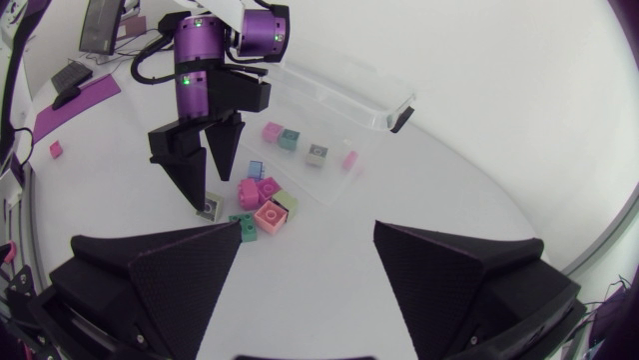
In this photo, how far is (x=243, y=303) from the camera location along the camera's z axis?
214mm

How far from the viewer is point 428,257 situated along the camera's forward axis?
0.061m

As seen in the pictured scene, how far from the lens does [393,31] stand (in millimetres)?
527

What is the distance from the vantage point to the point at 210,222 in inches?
10.92

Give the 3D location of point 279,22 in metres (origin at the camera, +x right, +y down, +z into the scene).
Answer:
(-0.032, -0.148, 0.195)

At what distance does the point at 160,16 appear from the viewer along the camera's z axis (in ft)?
3.583

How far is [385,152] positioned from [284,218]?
0.296 meters

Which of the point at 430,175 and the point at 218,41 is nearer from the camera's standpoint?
the point at 218,41

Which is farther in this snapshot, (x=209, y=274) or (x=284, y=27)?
(x=284, y=27)

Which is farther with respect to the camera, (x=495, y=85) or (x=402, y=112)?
(x=495, y=85)

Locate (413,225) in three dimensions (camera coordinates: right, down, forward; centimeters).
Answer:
(17.4, 9.6, 34.7)

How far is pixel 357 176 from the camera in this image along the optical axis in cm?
40.5

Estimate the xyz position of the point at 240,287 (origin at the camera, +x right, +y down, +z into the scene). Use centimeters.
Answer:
(-8.1, 13.6, 22.7)

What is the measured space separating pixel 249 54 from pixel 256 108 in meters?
0.065

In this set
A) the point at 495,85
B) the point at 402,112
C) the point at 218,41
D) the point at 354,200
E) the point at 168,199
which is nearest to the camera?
the point at 218,41

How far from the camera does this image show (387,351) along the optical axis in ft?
0.636

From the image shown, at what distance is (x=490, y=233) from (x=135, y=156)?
0.730 meters

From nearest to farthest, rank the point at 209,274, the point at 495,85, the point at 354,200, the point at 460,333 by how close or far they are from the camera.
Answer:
1. the point at 460,333
2. the point at 209,274
3. the point at 354,200
4. the point at 495,85

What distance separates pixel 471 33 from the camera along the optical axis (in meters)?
0.398

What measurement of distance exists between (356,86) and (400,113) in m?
0.160

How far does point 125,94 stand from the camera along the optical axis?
1.492 feet

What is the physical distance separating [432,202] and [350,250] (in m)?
0.217

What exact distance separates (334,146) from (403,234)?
8.27 inches
